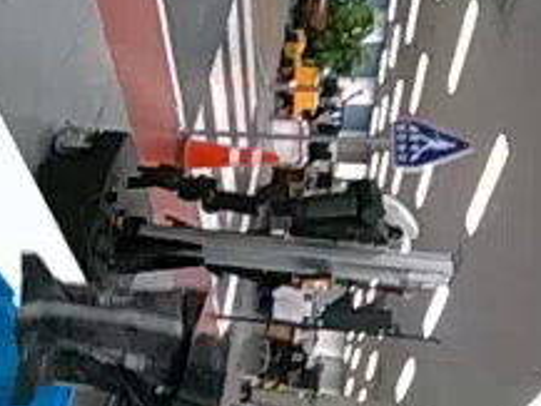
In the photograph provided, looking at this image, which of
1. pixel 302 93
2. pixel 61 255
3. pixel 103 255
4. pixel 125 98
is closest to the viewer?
pixel 61 255

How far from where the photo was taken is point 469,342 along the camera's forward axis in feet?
19.786

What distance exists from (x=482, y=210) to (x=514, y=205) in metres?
0.852

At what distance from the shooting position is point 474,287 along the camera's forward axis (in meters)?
6.097

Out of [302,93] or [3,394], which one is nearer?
[3,394]

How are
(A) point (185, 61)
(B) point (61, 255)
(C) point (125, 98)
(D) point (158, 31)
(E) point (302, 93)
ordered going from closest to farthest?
(B) point (61, 255) → (C) point (125, 98) → (D) point (158, 31) → (A) point (185, 61) → (E) point (302, 93)

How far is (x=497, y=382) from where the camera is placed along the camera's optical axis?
204.30 inches

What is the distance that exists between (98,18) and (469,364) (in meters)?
5.146

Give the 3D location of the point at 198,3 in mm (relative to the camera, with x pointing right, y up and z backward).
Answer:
(-594, 1619, -4337)

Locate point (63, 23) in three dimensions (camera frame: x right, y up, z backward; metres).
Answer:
(-0.859, 0.753, -2.131)

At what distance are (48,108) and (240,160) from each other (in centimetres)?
220.2

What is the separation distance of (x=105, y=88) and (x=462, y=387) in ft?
16.935

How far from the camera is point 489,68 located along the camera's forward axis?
6.335 m

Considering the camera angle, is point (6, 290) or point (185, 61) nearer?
point (6, 290)

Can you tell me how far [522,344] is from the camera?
4.701m

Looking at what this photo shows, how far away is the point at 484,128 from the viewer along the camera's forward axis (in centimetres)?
626.5

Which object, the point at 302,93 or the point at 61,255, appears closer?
the point at 61,255

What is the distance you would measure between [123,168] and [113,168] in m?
0.080

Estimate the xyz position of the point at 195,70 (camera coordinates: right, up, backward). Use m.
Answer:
(-0.614, 1.070, -4.333)

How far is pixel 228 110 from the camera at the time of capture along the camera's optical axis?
569.3 cm

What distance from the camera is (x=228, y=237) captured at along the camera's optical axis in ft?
6.681

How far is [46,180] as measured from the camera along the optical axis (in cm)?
193.3

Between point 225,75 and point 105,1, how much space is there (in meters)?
2.934
